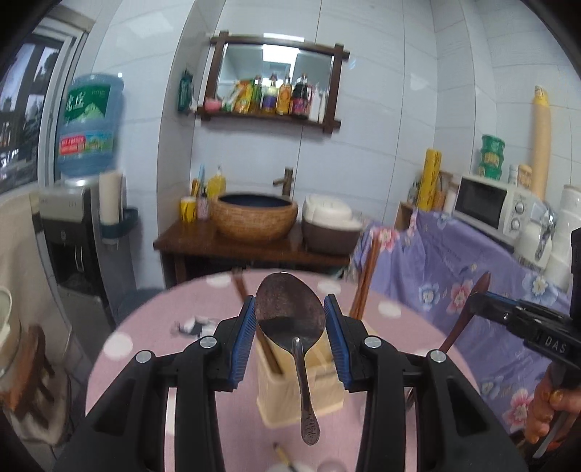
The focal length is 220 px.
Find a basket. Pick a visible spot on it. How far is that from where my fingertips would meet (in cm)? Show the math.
Where the fingertips would meet: at (290, 301), depth ≈ 13.1 cm
Basket: at (249, 223), depth ≈ 81.7 cm
Ahead = object depth - fingertip depth = 81.7 - 13.1 = 68.6 cm
Right of the fingertips ≈ -15.5 cm
Down from the fingertips ≈ -10.8 cm
Straight-line distance = √(ahead² + right² + down²) = √(68.6² + (-15.5)² + (-10.8)²) = 71.2 cm
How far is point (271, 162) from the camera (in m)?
1.147
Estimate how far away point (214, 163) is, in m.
1.111
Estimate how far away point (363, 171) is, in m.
1.216
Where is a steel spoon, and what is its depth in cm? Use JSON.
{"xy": [289, 312], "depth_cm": 11.1}
